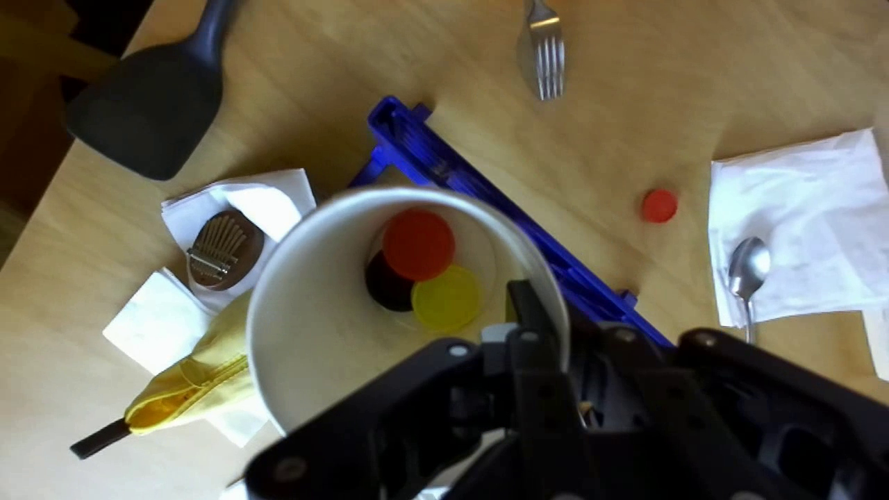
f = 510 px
<question>First claim: the red disc located at column 659, row 205 is closer to the camera than the yellow disc located at column 446, row 298. Second claim: the yellow disc located at column 446, row 298 is closer to the camera than the red disc located at column 659, row 205. Which should be rejected, the first claim or the second claim?</question>
<answer>the first claim</answer>
<question>From the camera's view, would pushing the yellow disc located at column 446, row 298 on its right side make it slide toward the red disc located at column 659, row 205?</question>
<answer>no</answer>
<question>Counting pixel columns from the left edge, does the red disc located at column 659, row 205 sit in a higher-numbered column than the yellow disc located at column 446, row 298?</question>
<answer>yes</answer>
<question>After flipping this image so top swaps with bottom, is the napkin located at column 819, row 221 on the left or right?</question>
<answer>right</answer>
